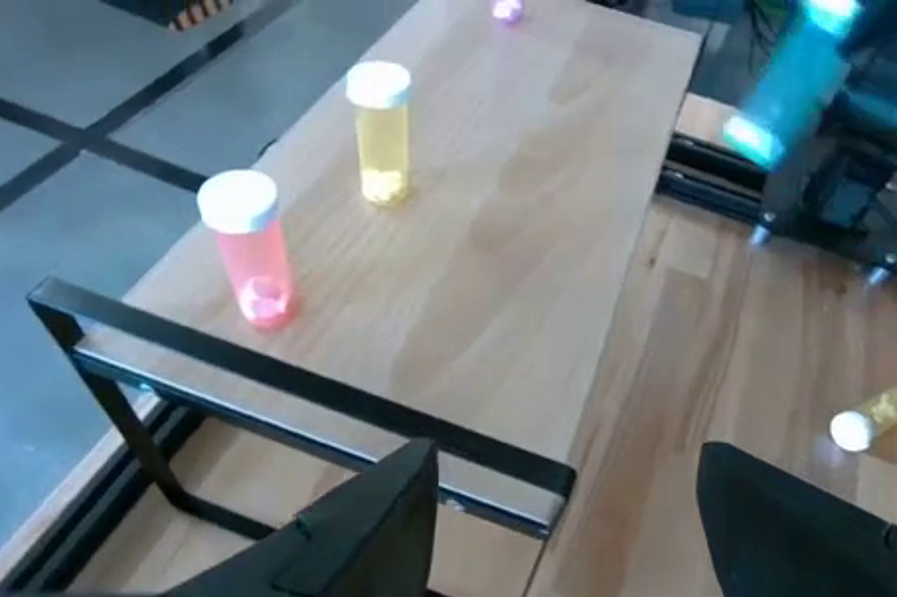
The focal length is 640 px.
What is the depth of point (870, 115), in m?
0.481
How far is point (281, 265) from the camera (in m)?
0.253
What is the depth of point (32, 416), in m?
1.244
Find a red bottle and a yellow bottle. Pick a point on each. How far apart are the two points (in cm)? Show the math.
Red bottle: at (249, 246), depth ≈ 23.2 cm
Yellow bottle: at (380, 135), depth ≈ 29.3 cm
Difference in the image plane ≈ 7.0 cm
Depth difference = 29.3 − 23.2 = 6.1 cm
Total distance = √(difference in the image plane² + depth difference²) = √(7.0² + 6.1²) = 9.3 cm
